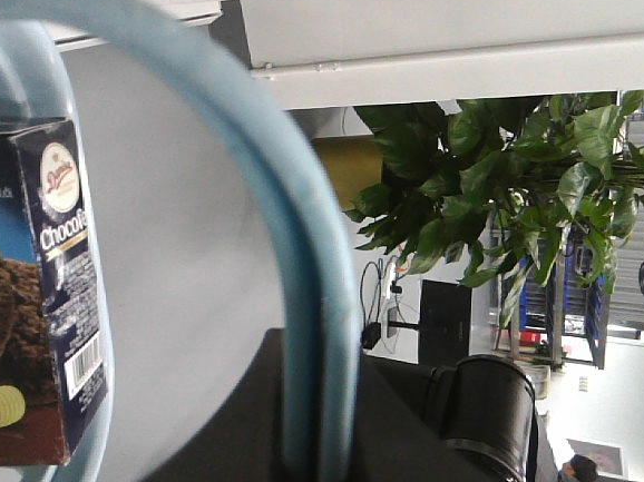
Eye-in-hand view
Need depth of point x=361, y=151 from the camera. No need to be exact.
Approximately 1.9 metres
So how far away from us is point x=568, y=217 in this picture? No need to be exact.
Approximately 1.5 metres
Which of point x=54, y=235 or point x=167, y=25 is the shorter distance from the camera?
Point x=167, y=25
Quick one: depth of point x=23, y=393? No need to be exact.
Approximately 0.2 metres
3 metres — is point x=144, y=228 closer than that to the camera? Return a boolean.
True
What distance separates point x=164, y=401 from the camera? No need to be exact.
Approximately 1.4 metres
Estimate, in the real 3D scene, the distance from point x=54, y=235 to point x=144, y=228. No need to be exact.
Approximately 1.2 metres
